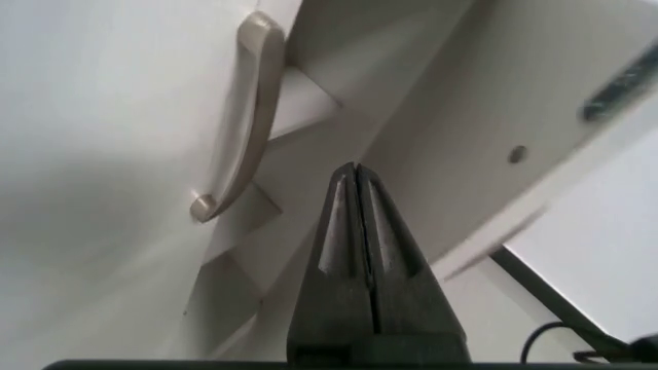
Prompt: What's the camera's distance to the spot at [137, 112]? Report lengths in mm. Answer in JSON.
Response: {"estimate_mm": 111}

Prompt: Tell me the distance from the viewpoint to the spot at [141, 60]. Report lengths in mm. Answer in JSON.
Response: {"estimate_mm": 100}

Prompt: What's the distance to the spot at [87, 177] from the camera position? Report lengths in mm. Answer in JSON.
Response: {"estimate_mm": 113}

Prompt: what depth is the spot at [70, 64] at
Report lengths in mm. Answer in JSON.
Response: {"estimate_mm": 88}

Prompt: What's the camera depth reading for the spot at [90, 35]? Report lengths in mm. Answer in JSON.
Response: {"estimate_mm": 86}

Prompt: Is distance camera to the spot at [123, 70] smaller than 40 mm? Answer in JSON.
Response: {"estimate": false}

